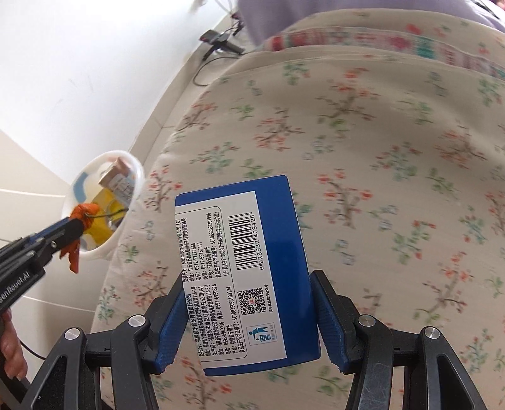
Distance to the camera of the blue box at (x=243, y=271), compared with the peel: closer.
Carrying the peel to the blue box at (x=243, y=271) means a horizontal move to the right in the frame.
